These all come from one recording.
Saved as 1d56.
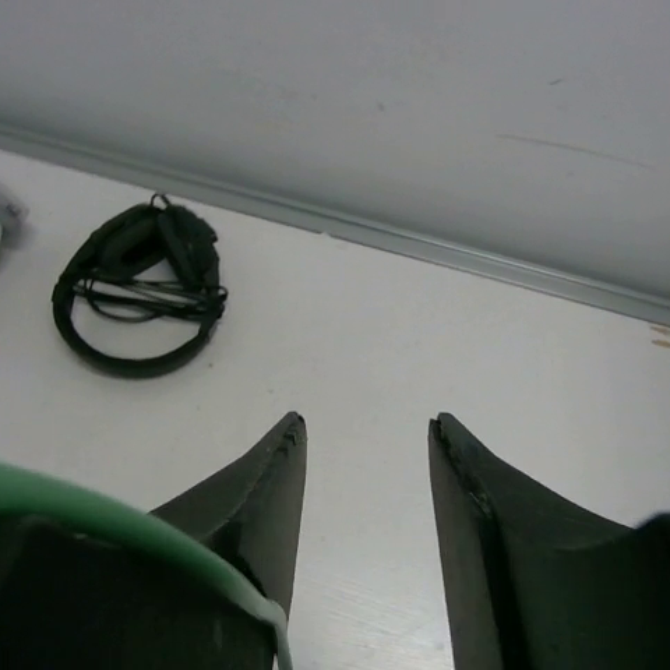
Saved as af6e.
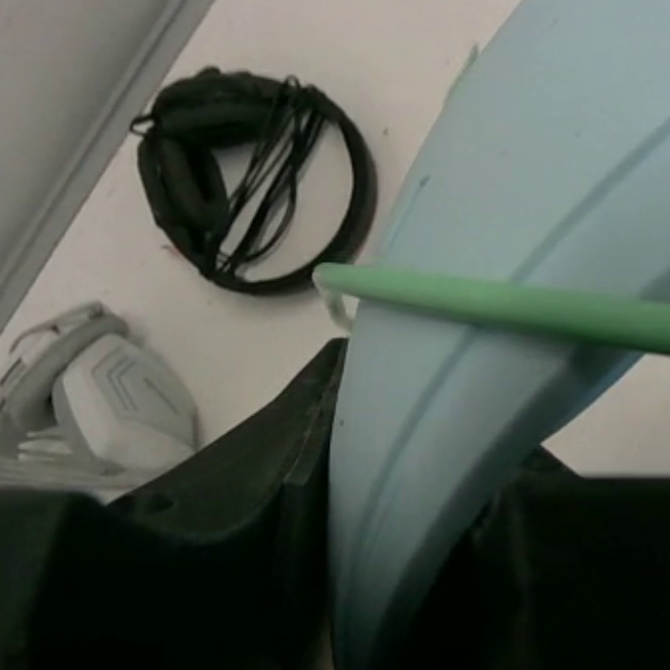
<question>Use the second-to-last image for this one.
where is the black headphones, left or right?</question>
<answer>left</answer>
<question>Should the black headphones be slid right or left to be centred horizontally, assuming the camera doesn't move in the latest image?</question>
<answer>right</answer>
